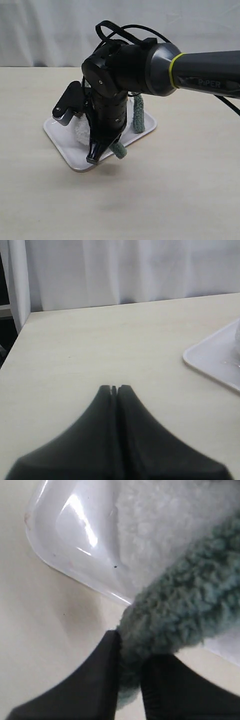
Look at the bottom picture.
Q1. How far are point (200, 693) and point (67, 532) from each other (centimeters)? Reply in plain English.
A1. I get 14.6 centimetres.

Q2. How far are point (209, 696) and point (115, 693) from each other (centimeters)? Reply in plain English.
A2. I get 4.5 centimetres.

Q3. How far are point (55, 687) and point (44, 595) from each other (centimeters)? Reply in plain English.
A3. I get 12.3 centimetres.

Q4. What is the distance between the camera and point (67, 532) (centimeters)? Reply in plain English.
A4. Maybe 17.6 centimetres.

